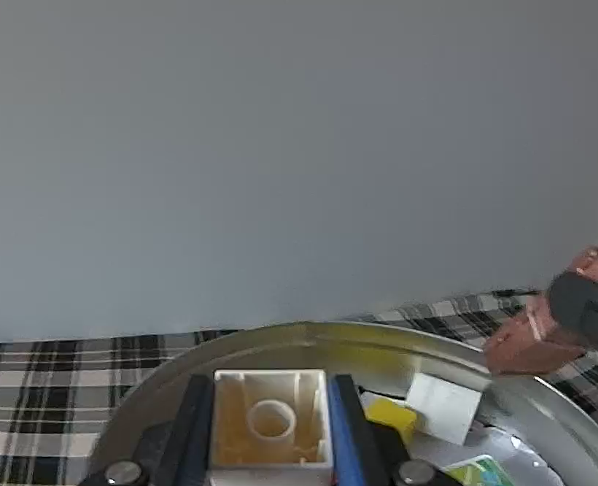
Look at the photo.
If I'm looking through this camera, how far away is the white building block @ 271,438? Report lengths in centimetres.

10.8

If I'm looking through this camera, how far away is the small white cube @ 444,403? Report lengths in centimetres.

26.0

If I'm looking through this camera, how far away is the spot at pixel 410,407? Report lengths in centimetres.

26.6

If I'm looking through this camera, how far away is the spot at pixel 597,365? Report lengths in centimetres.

37.9

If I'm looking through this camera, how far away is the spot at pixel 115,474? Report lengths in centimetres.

7.2

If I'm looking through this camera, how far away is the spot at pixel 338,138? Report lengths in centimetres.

36.5

